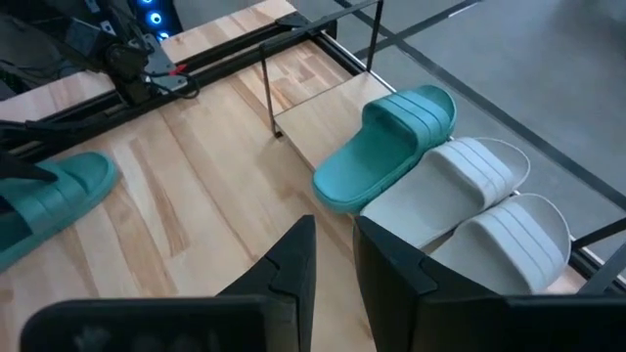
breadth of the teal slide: 4.1in
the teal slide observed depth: 17.8in
